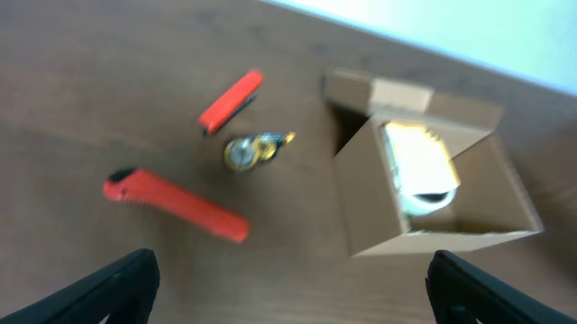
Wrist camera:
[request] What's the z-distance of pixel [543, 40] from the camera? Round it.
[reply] Approx. 63 cm.
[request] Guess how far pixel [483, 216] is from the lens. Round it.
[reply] Approx. 38 cm.
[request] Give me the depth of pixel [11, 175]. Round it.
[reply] Approx. 27 cm.
